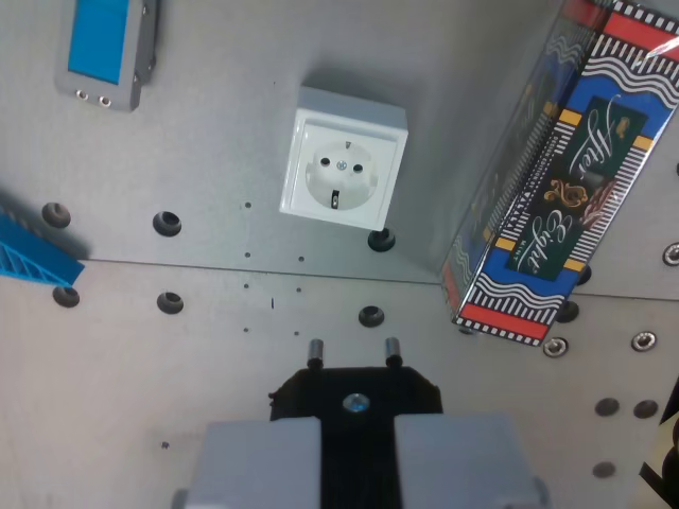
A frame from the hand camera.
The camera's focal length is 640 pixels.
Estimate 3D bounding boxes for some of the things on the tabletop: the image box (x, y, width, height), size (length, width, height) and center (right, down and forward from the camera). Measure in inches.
white power socket: [280, 87, 127, 143]; [2.4, 2.3, 2.0]; [0.1, -2.2, 14.6] in

